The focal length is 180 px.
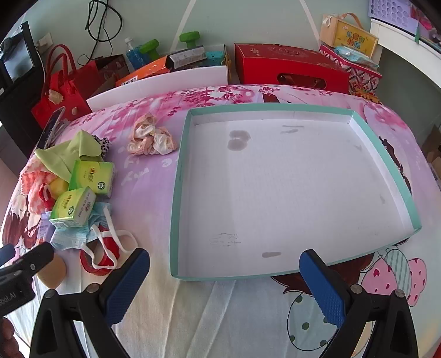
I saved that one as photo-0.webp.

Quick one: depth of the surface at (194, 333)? 11.6 centimetres
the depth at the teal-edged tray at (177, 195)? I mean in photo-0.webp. 18.0 centimetres
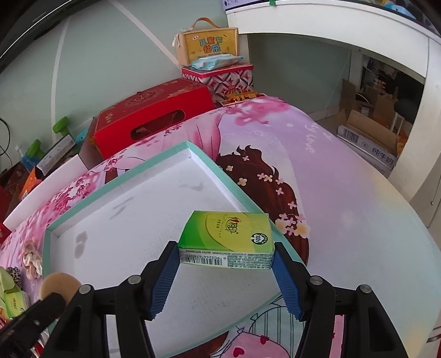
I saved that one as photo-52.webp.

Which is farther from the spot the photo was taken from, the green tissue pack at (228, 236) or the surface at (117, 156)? the surface at (117, 156)
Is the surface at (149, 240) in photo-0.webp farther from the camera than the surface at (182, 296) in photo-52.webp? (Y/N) Y
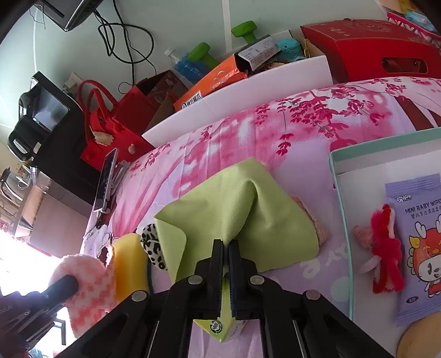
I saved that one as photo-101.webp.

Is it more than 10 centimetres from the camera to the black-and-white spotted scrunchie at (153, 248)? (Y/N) Y
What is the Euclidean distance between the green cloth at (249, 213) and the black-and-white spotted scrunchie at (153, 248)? 9.4 centimetres
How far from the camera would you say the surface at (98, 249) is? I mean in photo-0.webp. 16.9 centimetres
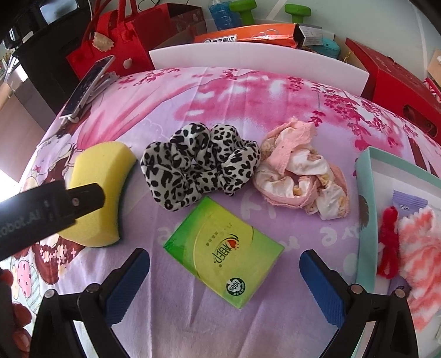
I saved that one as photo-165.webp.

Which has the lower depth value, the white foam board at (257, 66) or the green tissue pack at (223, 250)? the green tissue pack
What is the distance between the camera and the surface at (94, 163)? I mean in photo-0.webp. 20.8 centimetres
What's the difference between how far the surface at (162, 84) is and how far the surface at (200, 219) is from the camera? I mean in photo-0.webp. 20.6 centimetres
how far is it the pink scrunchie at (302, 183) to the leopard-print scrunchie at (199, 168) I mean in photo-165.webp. 7.8 centimetres
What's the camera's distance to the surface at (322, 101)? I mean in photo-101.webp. 19.5 centimetres
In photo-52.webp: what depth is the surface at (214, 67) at 48.3 centimetres
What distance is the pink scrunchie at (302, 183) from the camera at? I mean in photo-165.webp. 11.6 centimetres
